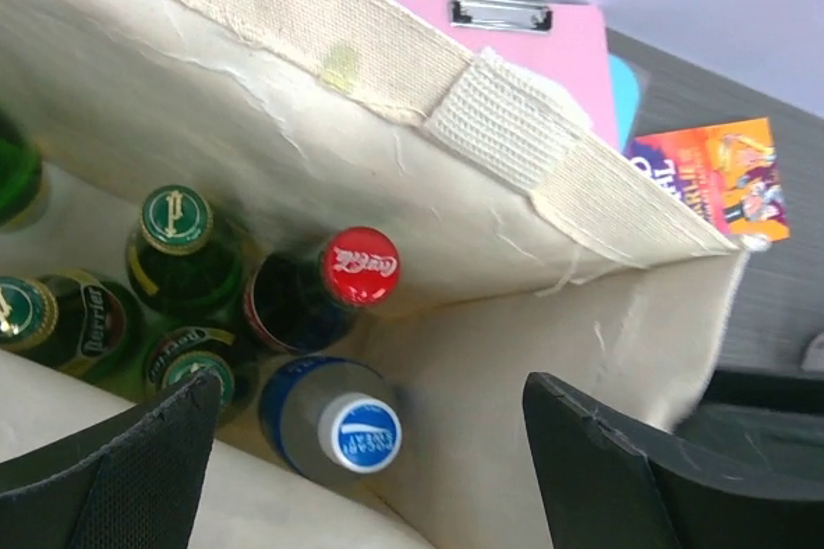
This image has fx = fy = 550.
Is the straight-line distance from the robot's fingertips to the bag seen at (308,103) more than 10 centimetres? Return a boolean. false
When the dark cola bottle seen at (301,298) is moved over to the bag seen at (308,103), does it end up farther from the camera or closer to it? closer
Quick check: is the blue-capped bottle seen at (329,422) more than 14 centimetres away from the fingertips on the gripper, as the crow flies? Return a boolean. false
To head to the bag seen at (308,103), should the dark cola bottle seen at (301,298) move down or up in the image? up
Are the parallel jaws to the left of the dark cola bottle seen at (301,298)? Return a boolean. false
